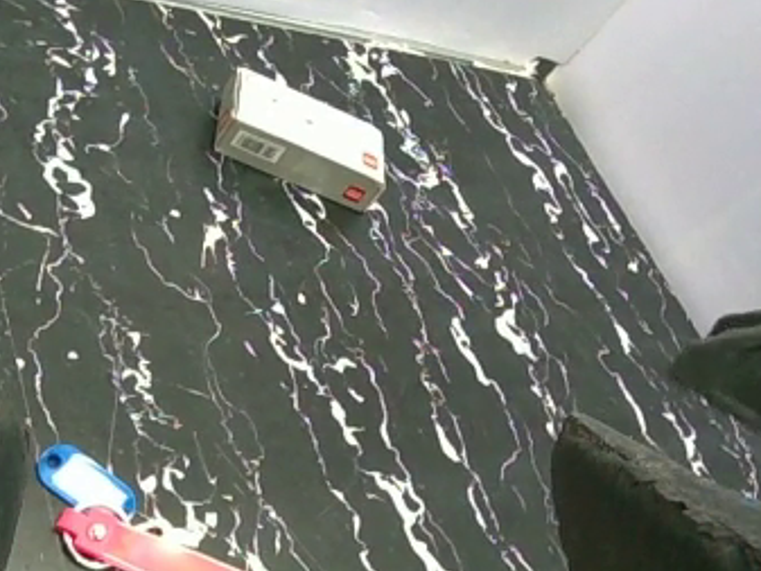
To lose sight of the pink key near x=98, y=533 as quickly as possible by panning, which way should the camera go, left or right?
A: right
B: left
A

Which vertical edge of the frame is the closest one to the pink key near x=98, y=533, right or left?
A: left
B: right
A

